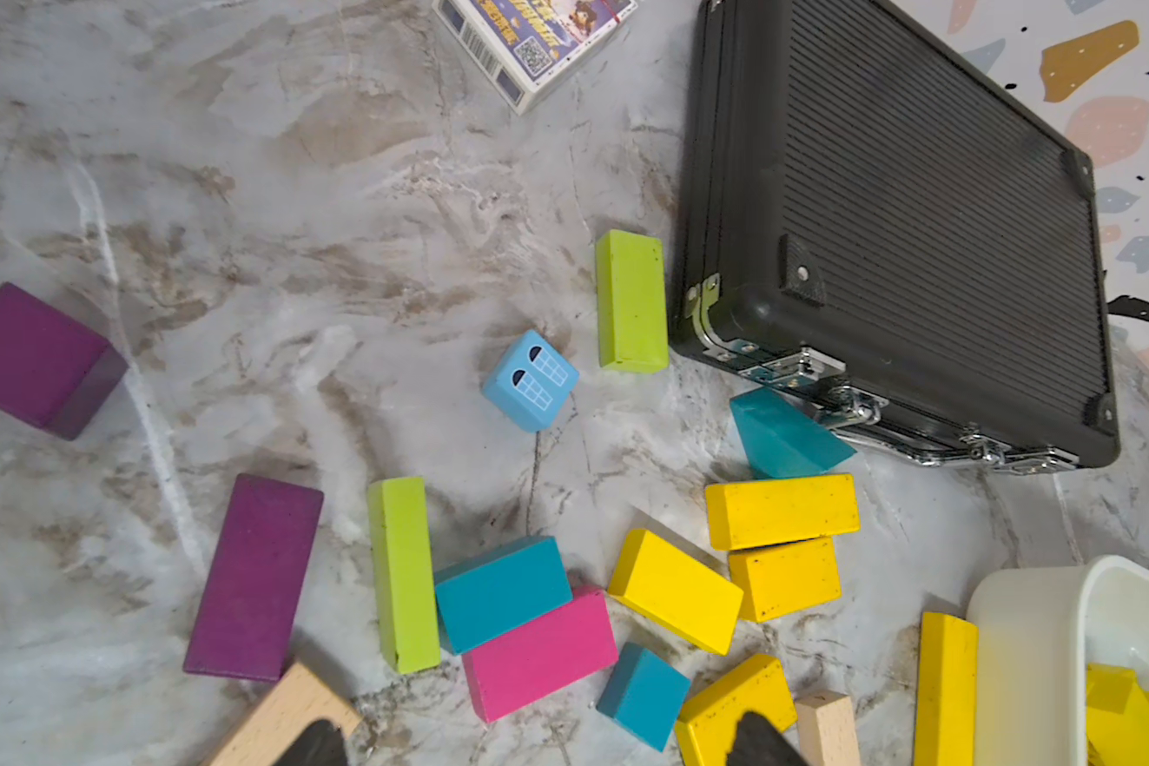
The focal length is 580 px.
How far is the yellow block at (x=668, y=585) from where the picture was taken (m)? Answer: 0.257 m
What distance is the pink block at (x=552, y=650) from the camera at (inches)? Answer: 9.0 in
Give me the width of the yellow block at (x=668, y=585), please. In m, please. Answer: 0.031 m
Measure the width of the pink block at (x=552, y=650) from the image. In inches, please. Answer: 1.1 in
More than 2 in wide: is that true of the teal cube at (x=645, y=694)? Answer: No
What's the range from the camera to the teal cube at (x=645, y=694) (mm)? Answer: 244 mm
